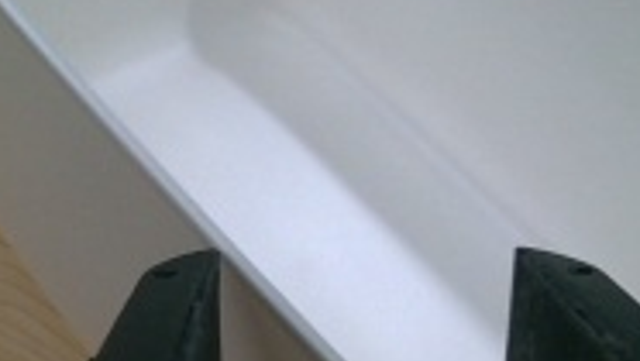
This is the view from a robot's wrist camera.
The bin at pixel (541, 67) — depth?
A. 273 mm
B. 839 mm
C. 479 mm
A. 273 mm
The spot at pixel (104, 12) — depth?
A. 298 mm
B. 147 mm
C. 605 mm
A. 298 mm
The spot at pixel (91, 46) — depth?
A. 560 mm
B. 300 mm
B. 300 mm
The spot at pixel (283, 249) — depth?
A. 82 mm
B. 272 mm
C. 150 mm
B. 272 mm
